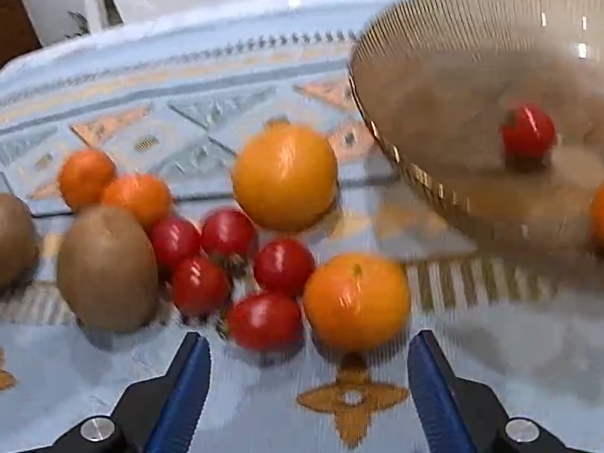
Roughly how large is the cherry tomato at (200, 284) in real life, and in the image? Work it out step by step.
Physical size ≈ 2.8 cm
Edges: (200, 256), (200, 316)
Size in pixels = 316 − 256 = 60 px
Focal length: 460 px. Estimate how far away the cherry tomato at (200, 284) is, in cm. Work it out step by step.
Distance = focal length × physical size ÷ size in pixels = 460 × 2.8 ÷ 60 = 21.5 cm
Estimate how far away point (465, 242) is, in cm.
22.5
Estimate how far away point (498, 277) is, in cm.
20.7
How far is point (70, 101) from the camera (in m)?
0.40
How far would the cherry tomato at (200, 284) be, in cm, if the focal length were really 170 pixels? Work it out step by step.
Distance = focal length × physical size ÷ size in pixels = 170 × 2.8 ÷ 60 = 7.9 cm
